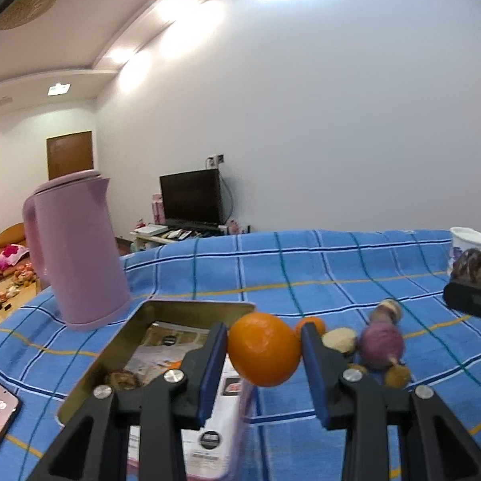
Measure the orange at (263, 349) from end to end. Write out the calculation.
Real size ≈ 3.8 cm
Edges: (235, 321), (290, 376)
Size in the image = √((290 - 235)² + (376 - 321)²) = 78 px
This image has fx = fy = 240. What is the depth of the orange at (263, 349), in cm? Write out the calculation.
Depth = focal length · real size / size in the image = 240 · 3.8 / 78 = 11.7 cm
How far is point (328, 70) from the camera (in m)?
1.113
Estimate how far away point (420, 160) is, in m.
1.050
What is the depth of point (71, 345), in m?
0.254
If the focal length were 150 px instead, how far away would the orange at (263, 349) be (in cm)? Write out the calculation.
Depth = focal length · real size / size in the image = 150 · 3.8 / 78 = 7.3 cm
